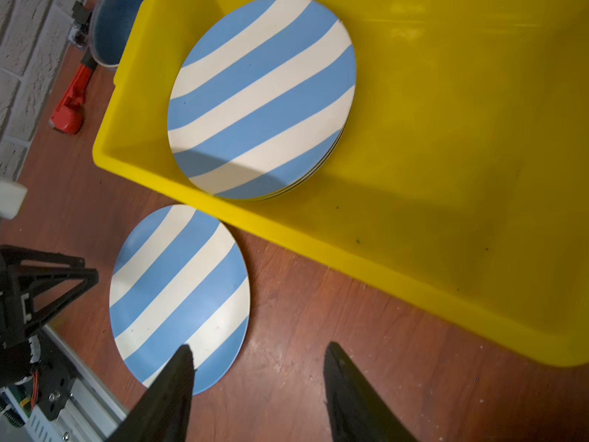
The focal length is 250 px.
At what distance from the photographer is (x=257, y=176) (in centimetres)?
22.9

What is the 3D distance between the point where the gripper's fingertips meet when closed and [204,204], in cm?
11.9

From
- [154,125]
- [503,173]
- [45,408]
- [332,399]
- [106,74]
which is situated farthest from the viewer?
[106,74]

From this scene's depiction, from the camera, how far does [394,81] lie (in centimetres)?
25.4

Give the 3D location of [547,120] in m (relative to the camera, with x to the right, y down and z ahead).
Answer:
(0.191, -0.072, 0.220)

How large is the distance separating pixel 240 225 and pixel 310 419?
0.622ft

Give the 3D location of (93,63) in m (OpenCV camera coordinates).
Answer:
(-0.353, -0.260, 0.382)

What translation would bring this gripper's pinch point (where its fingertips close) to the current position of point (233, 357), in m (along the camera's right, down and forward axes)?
(-0.049, 0.084, 0.160)

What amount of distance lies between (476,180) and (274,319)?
215 mm

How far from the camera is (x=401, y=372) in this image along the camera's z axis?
0.744 ft

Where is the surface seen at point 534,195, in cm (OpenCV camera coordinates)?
(17.9, -1.8, 21.7)

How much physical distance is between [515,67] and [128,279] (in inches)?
17.90

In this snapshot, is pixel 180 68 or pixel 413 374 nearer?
pixel 413 374

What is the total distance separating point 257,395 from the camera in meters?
0.25

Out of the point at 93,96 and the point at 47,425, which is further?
the point at 93,96

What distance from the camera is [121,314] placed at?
0.988 ft

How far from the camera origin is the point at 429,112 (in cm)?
24.3

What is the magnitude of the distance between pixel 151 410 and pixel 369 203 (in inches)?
8.69

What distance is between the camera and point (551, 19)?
8.82 inches

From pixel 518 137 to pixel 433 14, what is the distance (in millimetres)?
126

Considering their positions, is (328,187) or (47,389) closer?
(328,187)

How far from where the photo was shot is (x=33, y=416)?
12.41 inches

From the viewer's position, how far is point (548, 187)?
0.707ft

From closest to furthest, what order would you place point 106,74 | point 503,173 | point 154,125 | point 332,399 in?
point 332,399, point 503,173, point 154,125, point 106,74

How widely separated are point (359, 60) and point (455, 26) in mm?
81

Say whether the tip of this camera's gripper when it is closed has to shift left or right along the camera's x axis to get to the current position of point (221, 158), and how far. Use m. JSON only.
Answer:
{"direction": "left", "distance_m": 0.061}

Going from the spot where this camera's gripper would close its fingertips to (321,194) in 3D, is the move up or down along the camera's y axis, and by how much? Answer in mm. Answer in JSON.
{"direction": "up", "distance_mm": 74}
